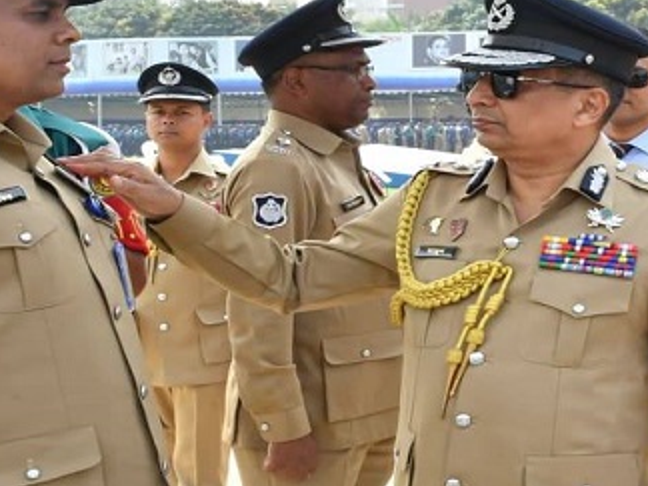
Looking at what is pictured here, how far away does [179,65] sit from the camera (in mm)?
6206

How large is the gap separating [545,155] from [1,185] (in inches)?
40.0

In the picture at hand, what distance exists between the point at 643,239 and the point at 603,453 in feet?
1.33

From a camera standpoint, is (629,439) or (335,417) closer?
(629,439)

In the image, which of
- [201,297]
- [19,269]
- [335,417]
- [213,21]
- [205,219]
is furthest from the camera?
[213,21]

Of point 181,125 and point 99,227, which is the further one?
point 181,125

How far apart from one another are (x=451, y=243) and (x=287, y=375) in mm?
982

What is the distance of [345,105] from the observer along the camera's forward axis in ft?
13.4

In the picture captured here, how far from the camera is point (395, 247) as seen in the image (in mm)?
3084

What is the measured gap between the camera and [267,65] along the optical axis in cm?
410

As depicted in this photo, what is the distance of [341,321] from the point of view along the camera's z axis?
12.8 ft

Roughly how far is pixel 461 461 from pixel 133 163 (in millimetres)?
887

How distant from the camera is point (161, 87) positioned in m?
6.23

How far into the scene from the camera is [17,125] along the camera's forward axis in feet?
9.09

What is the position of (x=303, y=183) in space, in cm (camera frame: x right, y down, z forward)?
(-5, -16, 393)

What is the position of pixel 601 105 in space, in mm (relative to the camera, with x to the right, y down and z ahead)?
(550, -274, 2801)

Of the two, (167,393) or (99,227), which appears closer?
(99,227)

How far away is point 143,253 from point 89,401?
0.53m

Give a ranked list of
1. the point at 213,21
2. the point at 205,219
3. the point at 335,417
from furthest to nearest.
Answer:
the point at 213,21 → the point at 335,417 → the point at 205,219

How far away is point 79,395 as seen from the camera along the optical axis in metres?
2.58

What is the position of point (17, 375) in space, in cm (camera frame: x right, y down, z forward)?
(-51, 22, 253)

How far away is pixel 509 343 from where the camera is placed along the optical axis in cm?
266

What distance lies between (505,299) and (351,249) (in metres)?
0.53
